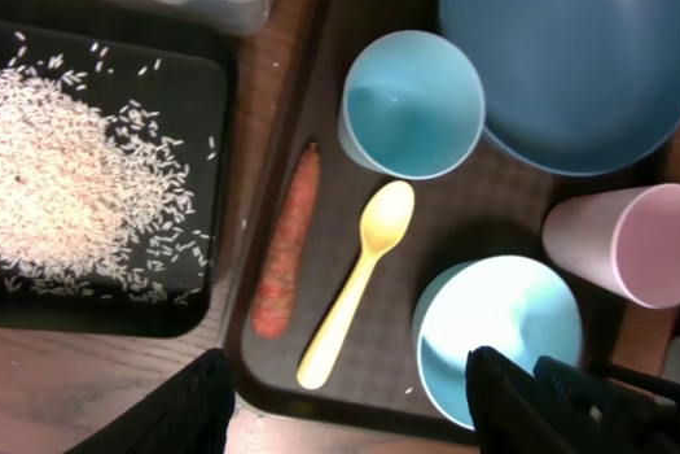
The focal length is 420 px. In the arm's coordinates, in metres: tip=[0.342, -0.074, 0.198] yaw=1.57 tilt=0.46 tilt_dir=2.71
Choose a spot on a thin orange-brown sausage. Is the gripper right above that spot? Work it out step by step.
Thin orange-brown sausage: pixel (275, 296)
Going straight down, the gripper lands at: (287, 260)
Offset right in the picture ≈ -0.008 m
Offset up in the picture ≈ -0.023 m
Picture right, in the arm's axes = (cos(yaw), sin(yaw)) = (cos(1.57), sin(1.57)) = (0.001, 1.000)
Picture up, in the arm's axes = (-sin(yaw), cos(yaw)) = (-1.000, 0.001)
Move = offset right × picture right + offset up × picture up = -0.008 × (0.001, 1.000) + (-0.023) × (-1.000, 0.001) = (0.023, -0.008) m
New position = tip + move = (0.342, -0.074) + (0.023, -0.008) = (0.365, -0.082) m
Length of the move = √(0.023² + (-0.008)²) = 0.024 m
Lined up (within 0.02 m)? 0.024 ≥ 0.02, so no
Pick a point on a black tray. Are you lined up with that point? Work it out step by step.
Black tray: pixel (185, 91)
Going straight down, the gripper lands at: (287, 260)
Offset right in the picture ≈ -0.066 m
Offset up in the picture ≈ 0.110 m
Picture right, in the arm's axes = (cos(yaw), sin(yaw)) = (cos(1.57), sin(1.57)) = (0.001, 1.000)
Picture up, in the arm's axes = (-sin(yaw), cos(yaw)) = (-1.000, 0.001)
Move = offset right × picture right + offset up × picture up = -0.066 × (0.001, 1.000) + 0.110 × (-1.000, 0.001) = (-0.110, -0.066) m
New position = tip + move = (0.342, -0.074) + (-0.110, -0.066) = (0.232, -0.140) m
Length of the move = √((-0.110)² + (-0.066)²) = 0.128 m
Lined up (within 0.02 m)? 0.128 ≥ 0.02, so no
